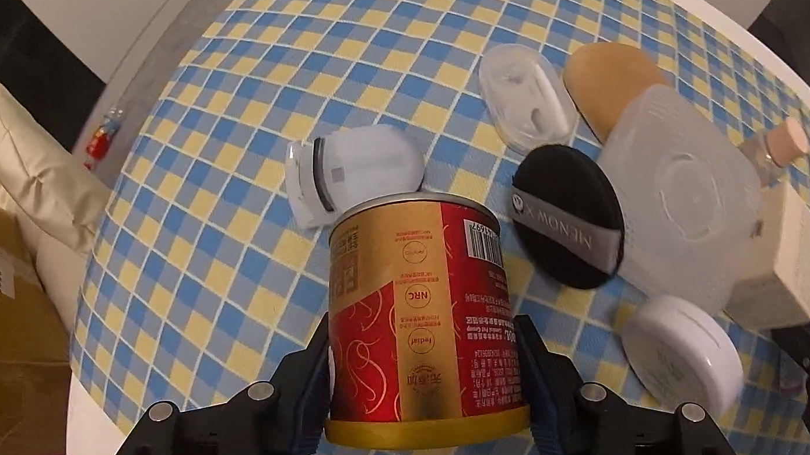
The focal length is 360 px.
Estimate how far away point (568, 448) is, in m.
0.062
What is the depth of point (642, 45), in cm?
17.3
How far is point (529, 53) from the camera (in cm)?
15.0
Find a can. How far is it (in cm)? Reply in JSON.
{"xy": [421, 325], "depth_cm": 8.1}
